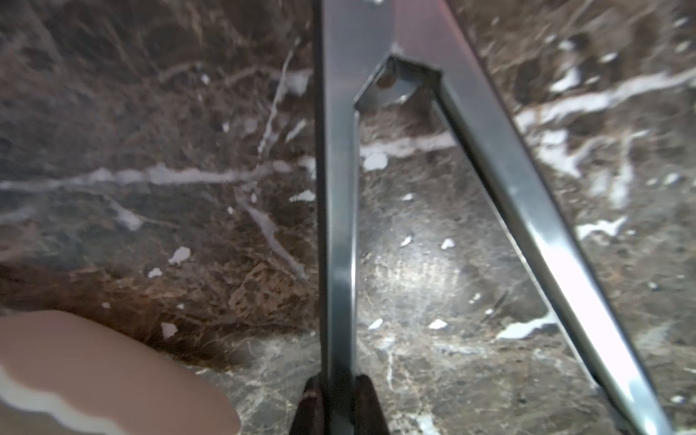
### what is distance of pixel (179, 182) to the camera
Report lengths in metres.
It's 0.096 m away.

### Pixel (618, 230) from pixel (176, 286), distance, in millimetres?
About 174 mm.

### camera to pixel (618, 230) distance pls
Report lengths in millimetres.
Around 121 mm.

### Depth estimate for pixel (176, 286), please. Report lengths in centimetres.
That's 10.5 cm.

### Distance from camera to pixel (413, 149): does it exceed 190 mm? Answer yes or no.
No

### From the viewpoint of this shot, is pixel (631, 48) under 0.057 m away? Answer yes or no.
No

